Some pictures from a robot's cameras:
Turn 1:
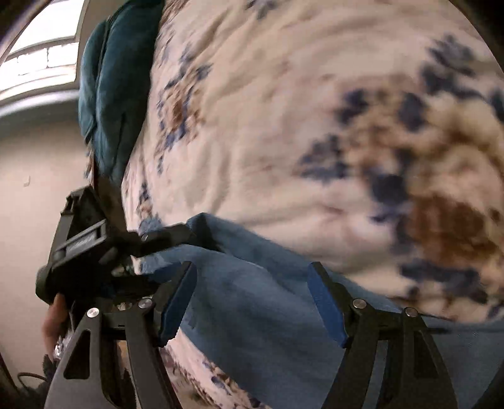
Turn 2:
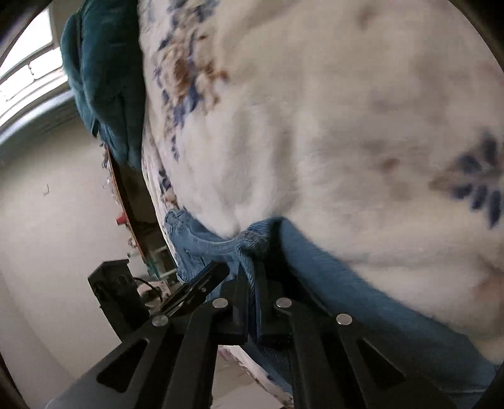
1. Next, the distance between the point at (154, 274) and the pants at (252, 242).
~168.6 centimetres
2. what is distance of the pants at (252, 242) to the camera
~13.6 centimetres
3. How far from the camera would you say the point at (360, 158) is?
~7.8 centimetres
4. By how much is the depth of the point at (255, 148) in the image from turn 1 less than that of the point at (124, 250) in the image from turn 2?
133.2 centimetres
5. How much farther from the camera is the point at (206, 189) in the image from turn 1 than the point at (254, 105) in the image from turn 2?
12.1 centimetres
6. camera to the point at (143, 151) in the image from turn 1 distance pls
~44.2 centimetres
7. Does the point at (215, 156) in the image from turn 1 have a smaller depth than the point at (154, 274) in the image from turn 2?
yes
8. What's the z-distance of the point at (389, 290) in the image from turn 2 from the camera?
~7.9 centimetres
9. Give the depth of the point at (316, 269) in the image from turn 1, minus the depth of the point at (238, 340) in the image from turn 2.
3.3 centimetres
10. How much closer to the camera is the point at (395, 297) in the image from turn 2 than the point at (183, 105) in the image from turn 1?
18.6 centimetres
